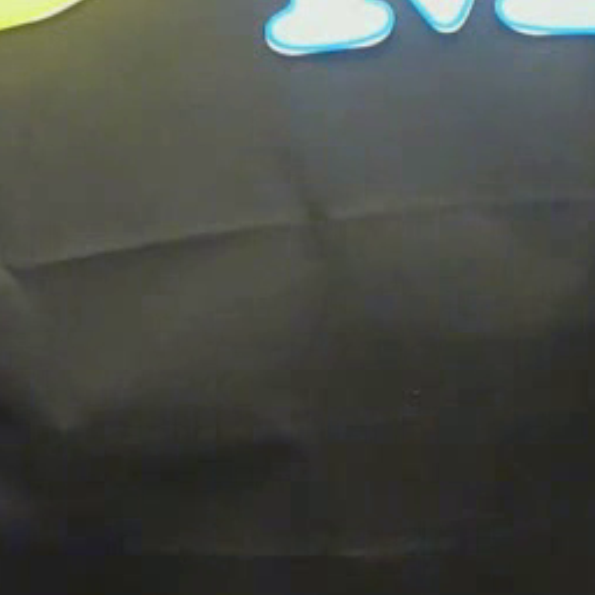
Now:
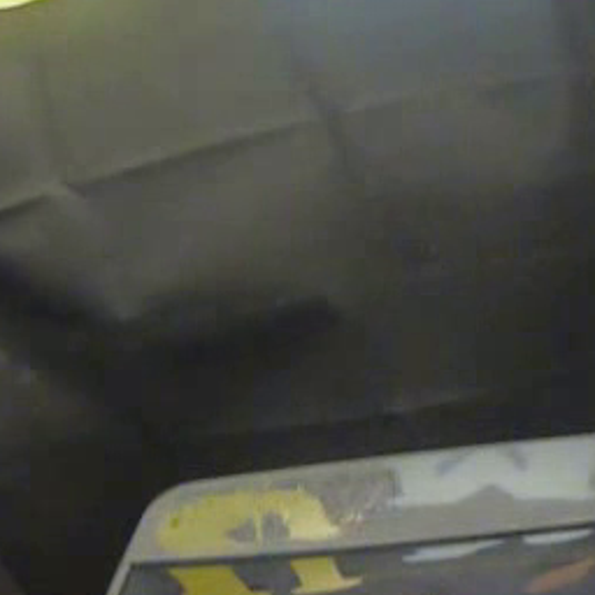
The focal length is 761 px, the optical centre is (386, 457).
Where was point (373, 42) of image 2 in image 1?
[379, 132]
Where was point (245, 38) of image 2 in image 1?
[228, 109]
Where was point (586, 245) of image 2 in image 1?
[587, 391]
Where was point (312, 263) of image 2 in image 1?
[275, 388]
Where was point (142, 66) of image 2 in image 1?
[104, 133]
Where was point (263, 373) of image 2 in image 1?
[209, 497]
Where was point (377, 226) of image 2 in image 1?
[354, 353]
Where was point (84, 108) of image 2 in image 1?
[33, 177]
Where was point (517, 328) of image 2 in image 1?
[494, 475]
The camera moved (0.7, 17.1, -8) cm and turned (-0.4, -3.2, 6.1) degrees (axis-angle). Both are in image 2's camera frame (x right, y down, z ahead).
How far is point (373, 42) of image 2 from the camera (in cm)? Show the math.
Same point in image 1: (379, 132)
Lens distortion: too large to triangulate
Estimated depth ≈ 69.3 cm
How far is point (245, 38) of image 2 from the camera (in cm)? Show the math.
Same point in image 1: (228, 109)
Lens distortion: too large to triangulate
Estimated depth ≈ 68.9 cm
